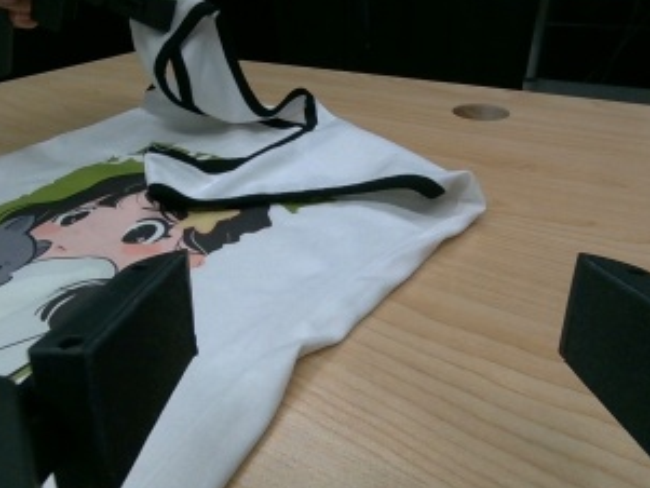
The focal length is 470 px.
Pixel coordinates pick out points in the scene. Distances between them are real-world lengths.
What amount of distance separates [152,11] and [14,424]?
333 millimetres

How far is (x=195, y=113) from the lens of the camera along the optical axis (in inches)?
14.38

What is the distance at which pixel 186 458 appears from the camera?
14.0 cm

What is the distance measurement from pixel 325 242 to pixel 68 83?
493 millimetres

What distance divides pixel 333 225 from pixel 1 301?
15.9 cm

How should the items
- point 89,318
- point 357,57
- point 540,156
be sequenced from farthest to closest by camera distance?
point 357,57 > point 540,156 > point 89,318

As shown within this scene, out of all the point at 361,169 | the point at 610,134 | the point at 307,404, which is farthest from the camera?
the point at 610,134

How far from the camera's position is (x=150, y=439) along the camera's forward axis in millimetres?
144

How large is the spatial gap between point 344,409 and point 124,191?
21.2 cm

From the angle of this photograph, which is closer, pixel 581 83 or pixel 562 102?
pixel 562 102

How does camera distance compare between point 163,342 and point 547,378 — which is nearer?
point 163,342

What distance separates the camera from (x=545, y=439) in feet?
0.47

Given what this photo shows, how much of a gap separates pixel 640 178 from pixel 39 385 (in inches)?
13.29

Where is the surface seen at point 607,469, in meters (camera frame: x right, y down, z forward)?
(0.083, 0.066, 0.135)

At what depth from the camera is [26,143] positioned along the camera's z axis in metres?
0.39

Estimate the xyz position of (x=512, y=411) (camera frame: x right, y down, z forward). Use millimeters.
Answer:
(62, 55, 153)

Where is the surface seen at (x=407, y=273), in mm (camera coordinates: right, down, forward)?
(37, 13, 214)

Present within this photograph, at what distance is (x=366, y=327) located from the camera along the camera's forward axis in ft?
0.62

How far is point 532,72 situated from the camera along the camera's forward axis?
1677 mm

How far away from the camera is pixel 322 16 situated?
60.55 inches

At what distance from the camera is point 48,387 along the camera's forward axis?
63 mm

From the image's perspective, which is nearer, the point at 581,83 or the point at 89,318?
the point at 89,318

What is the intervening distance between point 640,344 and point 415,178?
0.18 m
